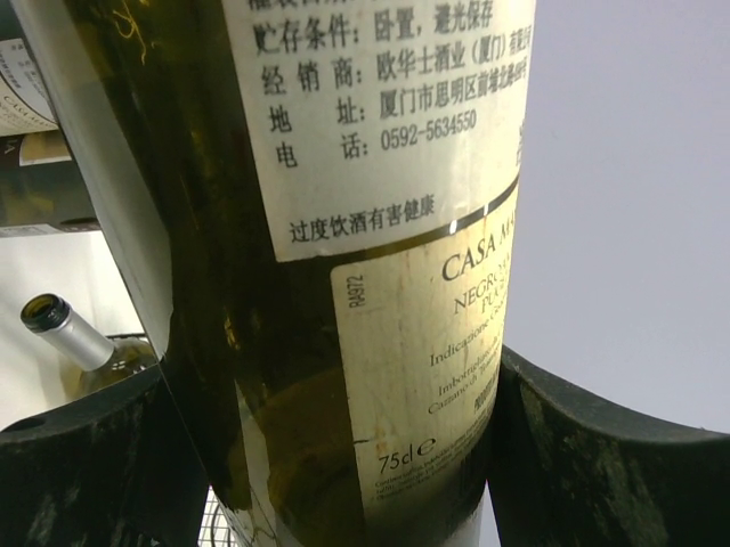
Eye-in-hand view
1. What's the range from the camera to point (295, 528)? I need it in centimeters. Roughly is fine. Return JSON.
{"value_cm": 9}
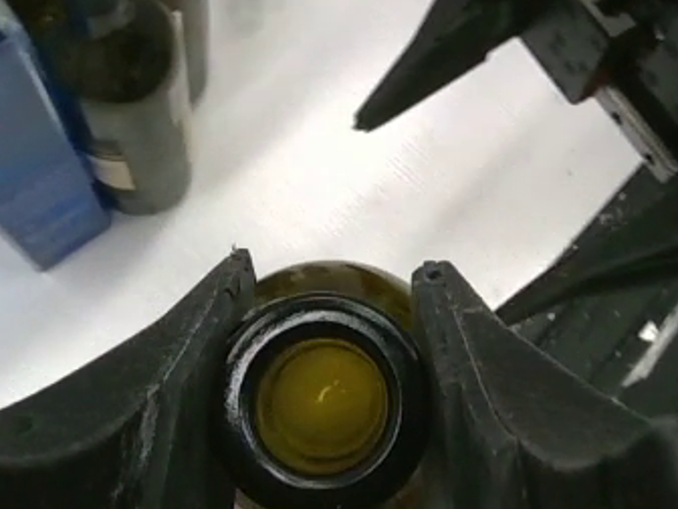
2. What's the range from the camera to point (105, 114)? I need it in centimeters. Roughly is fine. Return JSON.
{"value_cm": 40}
